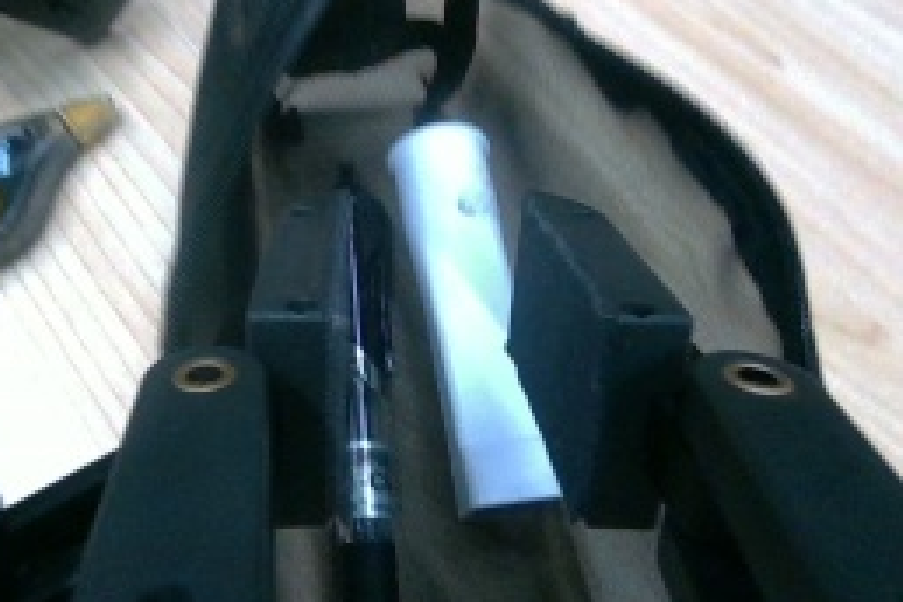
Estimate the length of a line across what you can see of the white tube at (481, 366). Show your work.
Real size ~ 8.9 cm
Endpoints: (433, 123), (509, 504)
Apparent size = sqrt((509 - 433)**2 + (504 - 123)**2) = 389 px
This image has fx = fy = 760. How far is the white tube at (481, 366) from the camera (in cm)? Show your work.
Distance from the camera = focal length * real size / apparent size = 760 * 8.9 / 389 = 17.4 cm
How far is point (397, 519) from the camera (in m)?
0.159
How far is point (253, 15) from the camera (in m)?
0.149
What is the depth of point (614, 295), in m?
0.077
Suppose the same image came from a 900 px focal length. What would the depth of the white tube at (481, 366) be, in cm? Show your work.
Distance from the camera = focal length * real size / apparent size = 900 * 8.9 / 389 = 20.6 cm
